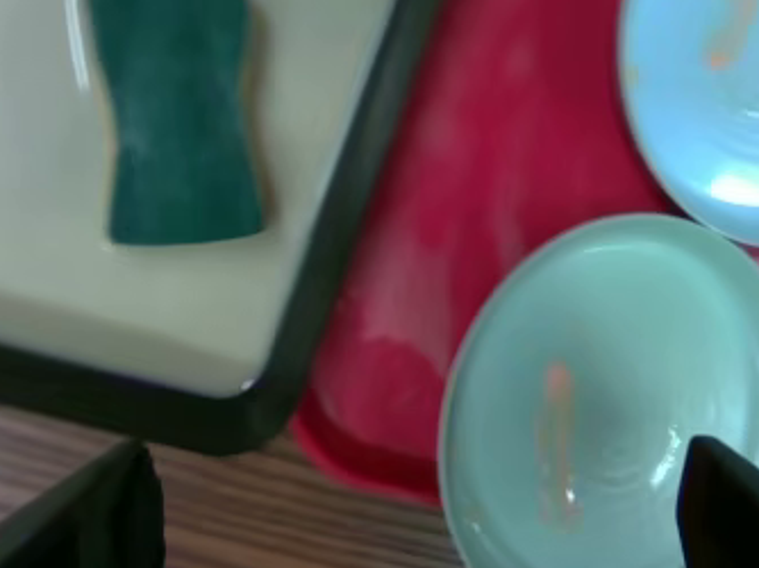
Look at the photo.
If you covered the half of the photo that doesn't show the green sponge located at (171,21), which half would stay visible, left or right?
left
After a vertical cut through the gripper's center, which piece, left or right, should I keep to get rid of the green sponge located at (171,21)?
right
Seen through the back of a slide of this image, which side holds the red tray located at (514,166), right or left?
left
